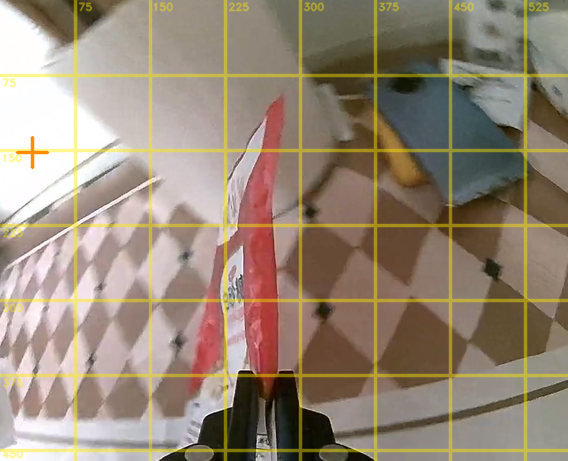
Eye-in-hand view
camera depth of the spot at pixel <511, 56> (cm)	27
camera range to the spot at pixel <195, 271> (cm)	32
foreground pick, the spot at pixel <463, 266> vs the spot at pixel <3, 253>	spot at pixel <463, 266>
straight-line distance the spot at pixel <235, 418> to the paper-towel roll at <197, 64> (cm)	22
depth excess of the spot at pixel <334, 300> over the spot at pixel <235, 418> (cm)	17
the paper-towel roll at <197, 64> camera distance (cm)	22
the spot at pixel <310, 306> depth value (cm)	26
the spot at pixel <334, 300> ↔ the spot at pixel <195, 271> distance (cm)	14
